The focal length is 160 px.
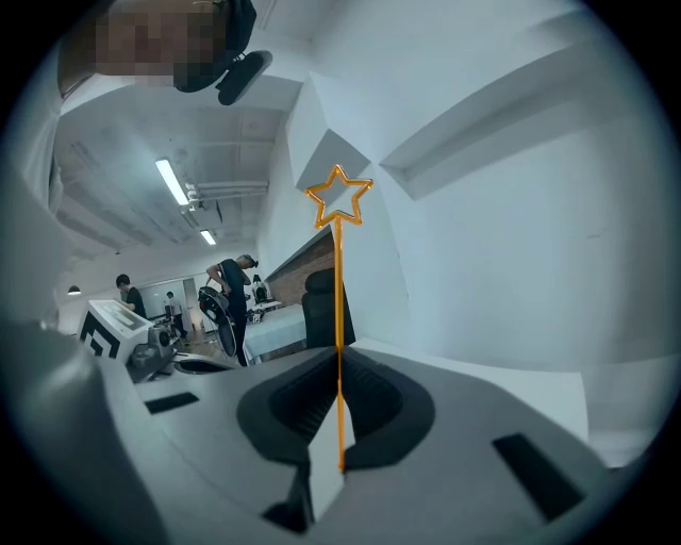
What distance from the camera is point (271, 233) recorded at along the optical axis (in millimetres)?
2519

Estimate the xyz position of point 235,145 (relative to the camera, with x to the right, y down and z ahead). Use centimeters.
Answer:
(-137.9, -162.5, 156.9)

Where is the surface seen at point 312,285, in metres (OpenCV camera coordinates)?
(-0.210, 0.121, 1.159)

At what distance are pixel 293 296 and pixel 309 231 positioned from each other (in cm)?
161.7

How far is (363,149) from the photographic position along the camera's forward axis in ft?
1.714

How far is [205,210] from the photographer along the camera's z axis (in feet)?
7.842

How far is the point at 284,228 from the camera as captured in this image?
184.0cm

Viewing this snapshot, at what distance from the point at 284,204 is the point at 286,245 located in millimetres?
476

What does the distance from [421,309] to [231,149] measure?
277.7 centimetres

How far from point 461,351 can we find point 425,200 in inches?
25.05

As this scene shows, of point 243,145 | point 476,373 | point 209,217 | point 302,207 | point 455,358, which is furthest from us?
point 209,217

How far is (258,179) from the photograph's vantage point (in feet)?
7.785

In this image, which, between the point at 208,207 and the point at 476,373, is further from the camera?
the point at 208,207

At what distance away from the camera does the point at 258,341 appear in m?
1.132

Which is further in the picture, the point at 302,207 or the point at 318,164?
the point at 302,207

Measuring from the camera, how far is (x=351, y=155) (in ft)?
1.760

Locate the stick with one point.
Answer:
[338,310]

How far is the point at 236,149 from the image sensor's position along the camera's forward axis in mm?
1694
